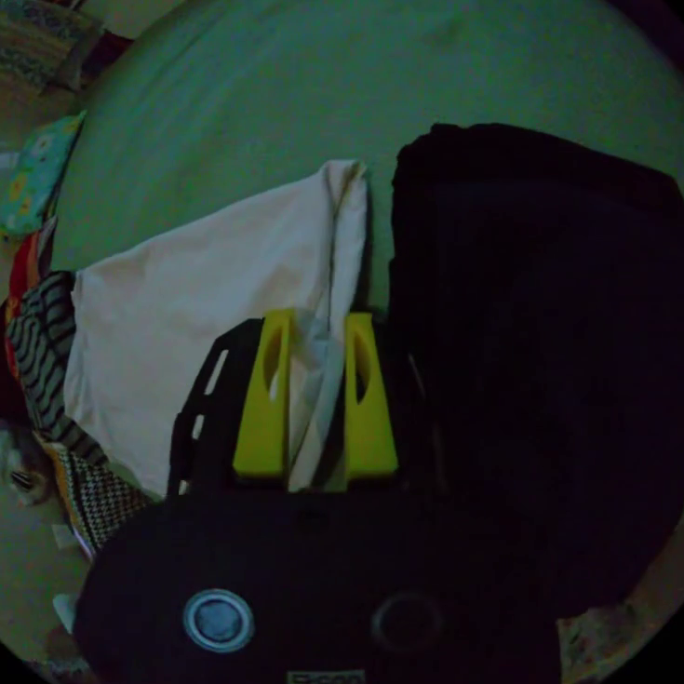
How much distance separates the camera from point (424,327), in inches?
~5.1 in
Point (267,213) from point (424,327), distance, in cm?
~16.0 cm
